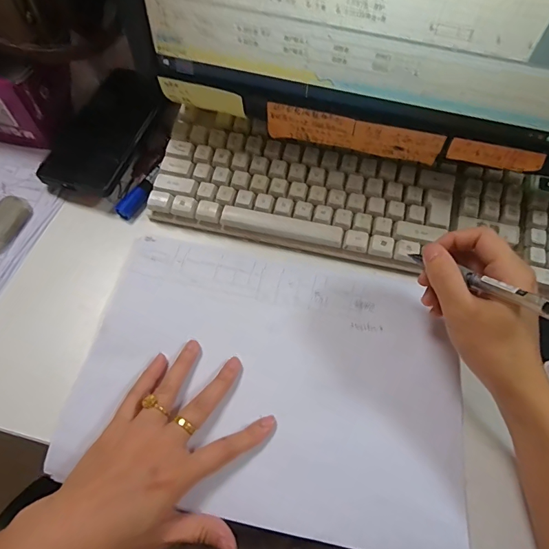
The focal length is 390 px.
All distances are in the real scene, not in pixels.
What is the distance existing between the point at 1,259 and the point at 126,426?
20.8 centimetres

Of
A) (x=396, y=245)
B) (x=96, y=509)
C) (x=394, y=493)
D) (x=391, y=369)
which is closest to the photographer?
(x=96, y=509)

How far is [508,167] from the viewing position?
1.066 ft

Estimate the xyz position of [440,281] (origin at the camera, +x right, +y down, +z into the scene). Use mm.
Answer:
(114, 5, 263)

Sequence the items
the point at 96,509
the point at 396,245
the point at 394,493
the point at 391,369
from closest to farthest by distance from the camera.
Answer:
1. the point at 96,509
2. the point at 394,493
3. the point at 391,369
4. the point at 396,245

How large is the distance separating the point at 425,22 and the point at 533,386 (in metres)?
0.254

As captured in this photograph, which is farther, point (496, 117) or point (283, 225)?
point (283, 225)

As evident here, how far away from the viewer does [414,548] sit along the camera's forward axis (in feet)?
0.848

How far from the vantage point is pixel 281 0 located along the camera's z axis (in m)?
0.285

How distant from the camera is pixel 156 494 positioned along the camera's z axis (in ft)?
0.823

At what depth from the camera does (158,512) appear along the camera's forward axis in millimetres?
251

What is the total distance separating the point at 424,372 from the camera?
309 mm

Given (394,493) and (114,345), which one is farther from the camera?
(114,345)

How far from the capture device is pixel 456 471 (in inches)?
10.89

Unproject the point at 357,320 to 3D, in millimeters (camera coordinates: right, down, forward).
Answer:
(73, 41, 340)

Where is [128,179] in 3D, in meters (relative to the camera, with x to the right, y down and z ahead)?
(-0.150, -0.097, 0.422)

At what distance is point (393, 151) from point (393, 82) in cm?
6.0

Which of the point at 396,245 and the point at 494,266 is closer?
the point at 494,266

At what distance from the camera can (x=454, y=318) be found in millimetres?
258

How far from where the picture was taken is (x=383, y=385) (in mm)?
312

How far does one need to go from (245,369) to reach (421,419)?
5.68 inches

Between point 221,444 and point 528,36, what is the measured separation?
34.9cm

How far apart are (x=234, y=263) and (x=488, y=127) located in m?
0.242
